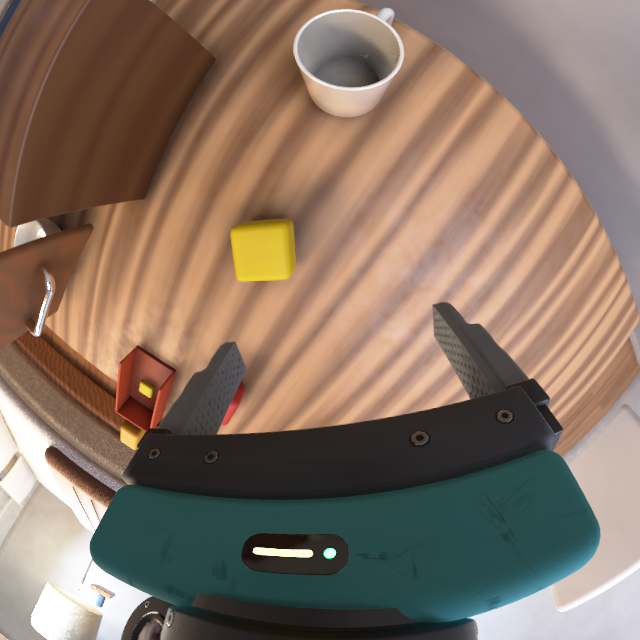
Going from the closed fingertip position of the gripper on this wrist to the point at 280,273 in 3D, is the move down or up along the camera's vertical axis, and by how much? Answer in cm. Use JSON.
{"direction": "up", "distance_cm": 5.7}

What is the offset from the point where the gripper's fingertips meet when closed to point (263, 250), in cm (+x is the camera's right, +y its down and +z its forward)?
(-6.3, -7.8, 11.1)

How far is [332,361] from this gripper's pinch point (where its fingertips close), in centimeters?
22.5

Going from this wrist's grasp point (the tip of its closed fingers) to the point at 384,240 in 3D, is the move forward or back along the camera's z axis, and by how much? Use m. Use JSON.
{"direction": "forward", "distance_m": 0.148}

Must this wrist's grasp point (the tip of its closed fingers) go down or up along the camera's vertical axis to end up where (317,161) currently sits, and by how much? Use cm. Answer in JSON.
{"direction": "up", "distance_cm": 18.0}

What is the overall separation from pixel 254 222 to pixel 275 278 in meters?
0.06

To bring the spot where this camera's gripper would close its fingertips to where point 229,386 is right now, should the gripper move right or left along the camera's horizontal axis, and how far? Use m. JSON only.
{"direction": "left", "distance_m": 0.055}

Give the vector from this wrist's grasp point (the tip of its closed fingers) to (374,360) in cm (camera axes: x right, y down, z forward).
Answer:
(6.6, 4.4, 21.6)

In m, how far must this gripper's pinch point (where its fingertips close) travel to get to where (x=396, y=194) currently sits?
0.21

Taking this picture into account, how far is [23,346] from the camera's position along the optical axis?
1126mm

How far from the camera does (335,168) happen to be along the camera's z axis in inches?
10.58

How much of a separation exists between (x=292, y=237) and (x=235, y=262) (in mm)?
65

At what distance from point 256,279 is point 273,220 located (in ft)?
0.21

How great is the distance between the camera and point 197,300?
1.131ft

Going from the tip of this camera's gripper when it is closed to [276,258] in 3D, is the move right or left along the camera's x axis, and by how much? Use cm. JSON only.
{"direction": "left", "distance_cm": 5.0}

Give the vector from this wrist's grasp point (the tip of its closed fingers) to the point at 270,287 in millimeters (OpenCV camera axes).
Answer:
(-67, -50, 180)

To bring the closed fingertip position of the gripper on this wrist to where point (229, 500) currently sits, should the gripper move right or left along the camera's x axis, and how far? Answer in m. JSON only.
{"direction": "left", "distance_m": 0.027}

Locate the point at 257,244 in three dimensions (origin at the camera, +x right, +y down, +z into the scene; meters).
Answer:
(-0.061, -0.073, 0.260)

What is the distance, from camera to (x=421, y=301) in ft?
1.08

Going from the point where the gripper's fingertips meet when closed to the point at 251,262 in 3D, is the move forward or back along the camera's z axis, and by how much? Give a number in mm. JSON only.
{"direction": "forward", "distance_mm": 116}
